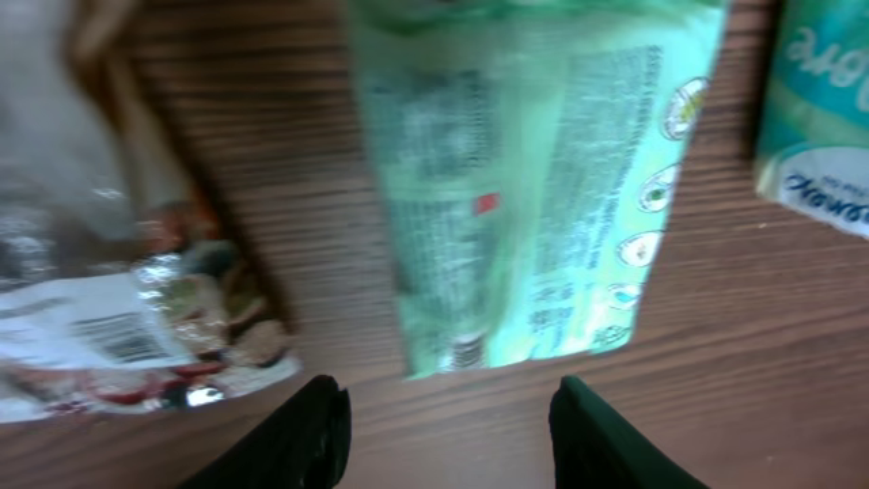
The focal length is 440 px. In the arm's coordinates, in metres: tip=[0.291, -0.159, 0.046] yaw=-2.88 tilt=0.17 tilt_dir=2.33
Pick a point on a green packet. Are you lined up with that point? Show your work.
Green packet: pixel (530, 97)
Where the gripper would land: (422, 298)
Offset right in the picture ~ 0.022 m
Offset up in the picture ~ 0.055 m
Picture right, in the arm's axes = (cos(yaw), sin(yaw)) = (cos(-2.88), sin(-2.88)) = (-0.966, -0.259)
Picture up, in the arm's axes = (-sin(yaw), cos(yaw)) = (0.259, -0.966)
Move = offset right * picture right + offset up * picture up = 0.022 * (-0.966, -0.259) + 0.055 * (0.259, -0.966) = (-0.007, -0.059) m
Target = tip + move = (0.291, -0.159) + (-0.007, -0.059) = (0.284, -0.218) m
Length of the move = sqrt((-0.007)**2 + (-0.059)**2) = 0.059 m
Lined up (within 0.02 m)? 0.059 >= 0.02, so no
